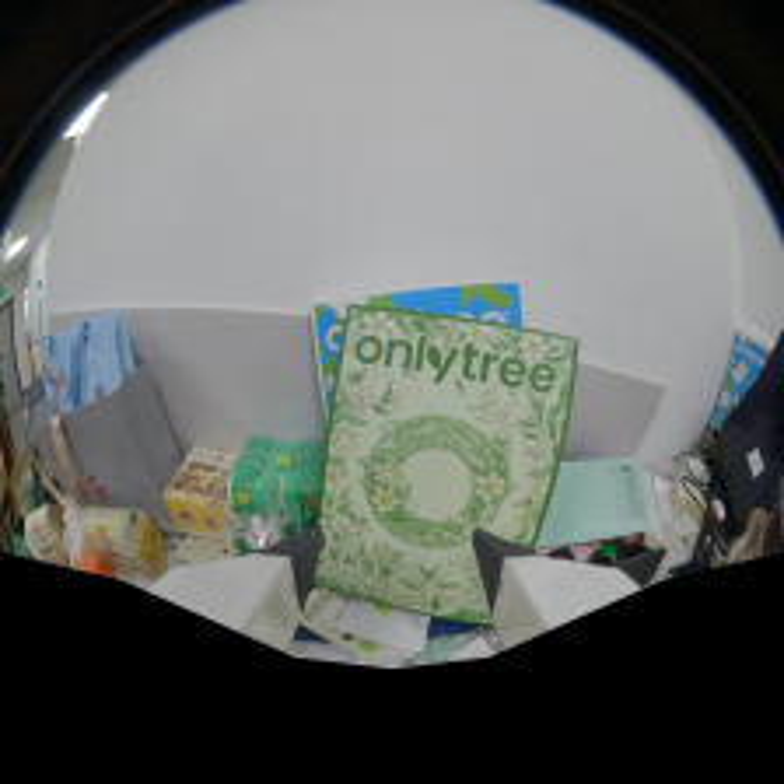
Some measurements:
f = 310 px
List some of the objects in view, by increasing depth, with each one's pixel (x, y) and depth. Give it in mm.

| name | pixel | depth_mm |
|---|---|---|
| blue onlytree package | [484, 302] | 245 |
| yellow tissue pack | [197, 495] | 293 |
| green tissue pack | [274, 477] | 312 |

